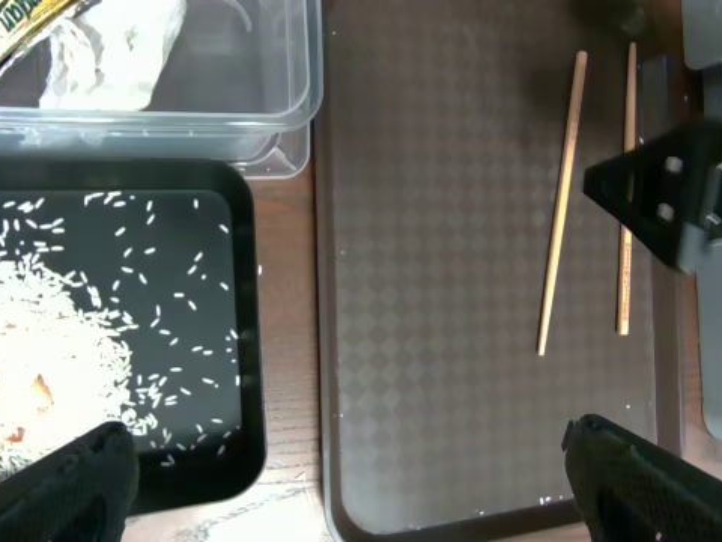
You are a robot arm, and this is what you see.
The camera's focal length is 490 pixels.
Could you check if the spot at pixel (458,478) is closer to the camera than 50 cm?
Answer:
Yes
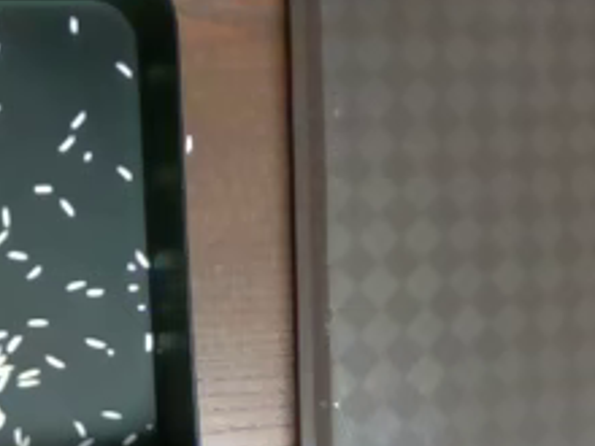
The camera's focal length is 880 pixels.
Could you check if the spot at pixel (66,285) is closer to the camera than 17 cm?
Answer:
No
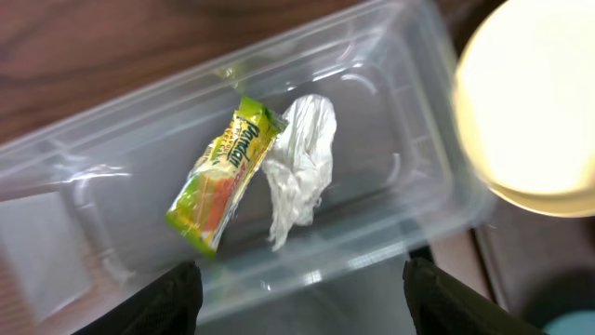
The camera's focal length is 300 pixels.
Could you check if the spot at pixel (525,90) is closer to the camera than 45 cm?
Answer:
Yes
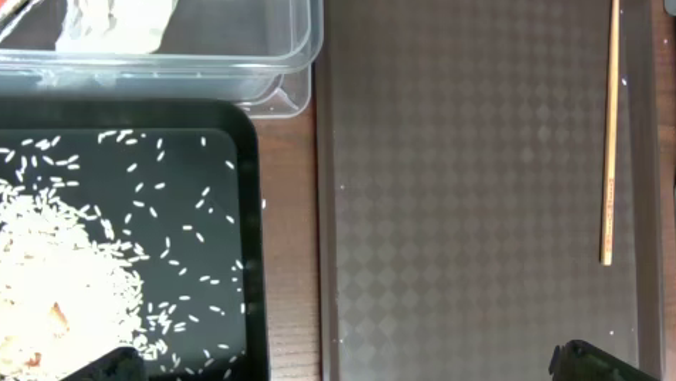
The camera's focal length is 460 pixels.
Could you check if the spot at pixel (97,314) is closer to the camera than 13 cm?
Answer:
No
